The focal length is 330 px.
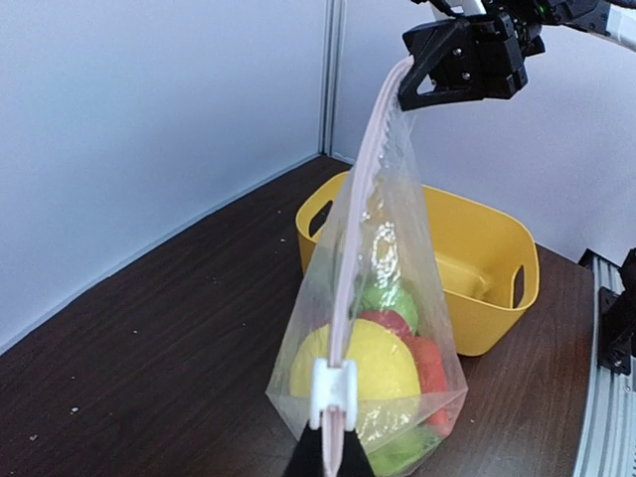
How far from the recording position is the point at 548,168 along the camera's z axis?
0.569 metres

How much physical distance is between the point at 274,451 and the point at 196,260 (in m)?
0.325

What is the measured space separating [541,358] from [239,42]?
2.357 ft

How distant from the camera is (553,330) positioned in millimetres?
429

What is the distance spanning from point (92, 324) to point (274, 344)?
27.2 centimetres

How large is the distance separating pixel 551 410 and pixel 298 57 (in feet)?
2.591

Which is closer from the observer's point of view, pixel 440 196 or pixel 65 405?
pixel 65 405

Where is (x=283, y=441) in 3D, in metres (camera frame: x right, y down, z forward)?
(-0.045, 0.201, 0.308)

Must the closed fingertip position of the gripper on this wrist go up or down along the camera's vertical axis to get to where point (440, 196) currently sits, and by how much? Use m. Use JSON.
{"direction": "up", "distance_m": 0.133}

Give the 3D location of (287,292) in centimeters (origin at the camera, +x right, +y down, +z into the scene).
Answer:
(-5.5, 6.2, 47.0)

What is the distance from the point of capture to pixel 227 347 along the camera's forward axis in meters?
0.393

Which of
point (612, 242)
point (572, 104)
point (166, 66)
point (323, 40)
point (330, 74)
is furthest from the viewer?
point (330, 74)

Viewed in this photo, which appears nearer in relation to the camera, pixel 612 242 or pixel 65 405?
pixel 65 405

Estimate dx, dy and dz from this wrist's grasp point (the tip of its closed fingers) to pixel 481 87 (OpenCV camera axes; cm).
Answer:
(12.2, -18.1, 13.2)

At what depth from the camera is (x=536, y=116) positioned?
1.758 feet

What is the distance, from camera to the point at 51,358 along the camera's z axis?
13.30 inches

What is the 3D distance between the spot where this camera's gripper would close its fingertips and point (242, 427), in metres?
0.277

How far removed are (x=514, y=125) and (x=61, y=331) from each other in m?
0.877

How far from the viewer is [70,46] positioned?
0.960ft

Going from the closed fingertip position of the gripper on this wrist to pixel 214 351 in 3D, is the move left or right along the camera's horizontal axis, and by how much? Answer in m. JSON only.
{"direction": "left", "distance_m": 0.141}

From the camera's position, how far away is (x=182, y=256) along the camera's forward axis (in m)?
0.515

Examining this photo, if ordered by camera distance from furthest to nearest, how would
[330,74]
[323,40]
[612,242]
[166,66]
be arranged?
[330,74], [323,40], [612,242], [166,66]

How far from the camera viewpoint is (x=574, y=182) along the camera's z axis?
0.546m

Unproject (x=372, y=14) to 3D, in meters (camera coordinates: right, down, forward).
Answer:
(0.102, -0.528, 0.622)

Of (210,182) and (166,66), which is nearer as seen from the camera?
(166,66)

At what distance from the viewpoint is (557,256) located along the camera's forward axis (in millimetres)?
573

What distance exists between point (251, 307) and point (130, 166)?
0.975 feet
